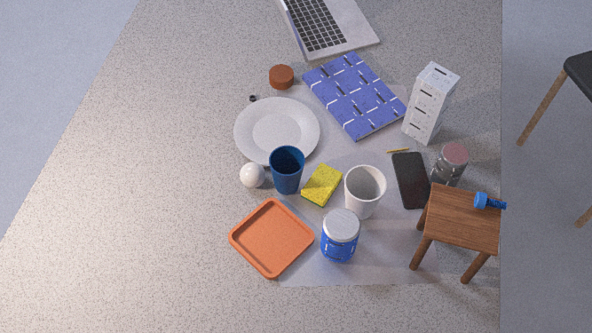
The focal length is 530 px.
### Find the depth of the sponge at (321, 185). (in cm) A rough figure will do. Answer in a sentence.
Measured from the camera, the sponge at (321, 185) is 116 cm away.

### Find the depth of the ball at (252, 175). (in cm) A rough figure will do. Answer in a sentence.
Measured from the camera, the ball at (252, 175) is 115 cm away.

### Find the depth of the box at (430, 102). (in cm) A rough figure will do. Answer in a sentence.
Measured from the camera, the box at (430, 102) is 114 cm away.

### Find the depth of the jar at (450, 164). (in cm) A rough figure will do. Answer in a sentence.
Measured from the camera, the jar at (450, 164) is 110 cm away.

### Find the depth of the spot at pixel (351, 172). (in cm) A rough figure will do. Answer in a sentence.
Measured from the camera, the spot at pixel (351, 172) is 110 cm away.

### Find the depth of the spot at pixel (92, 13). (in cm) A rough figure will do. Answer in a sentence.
Measured from the camera, the spot at pixel (92, 13) is 244 cm away.

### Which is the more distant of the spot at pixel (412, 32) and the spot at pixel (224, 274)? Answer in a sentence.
Given the spot at pixel (412, 32) and the spot at pixel (224, 274), the farther one from the lens is the spot at pixel (412, 32).

